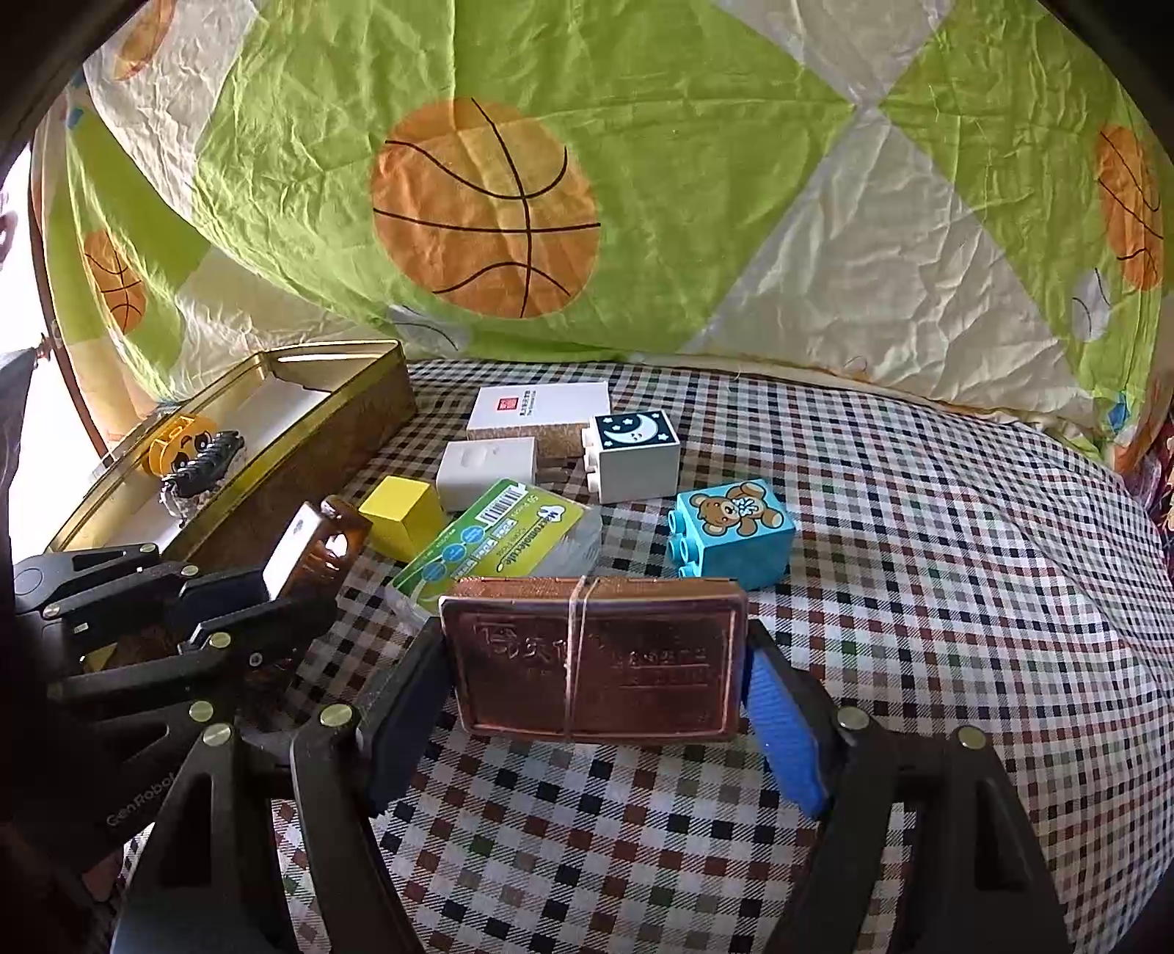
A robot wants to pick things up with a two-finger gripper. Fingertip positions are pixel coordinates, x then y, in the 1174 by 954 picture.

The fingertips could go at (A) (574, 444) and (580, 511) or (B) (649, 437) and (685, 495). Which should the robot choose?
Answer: B

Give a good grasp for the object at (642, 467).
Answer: [[545, 480], [707, 458]]

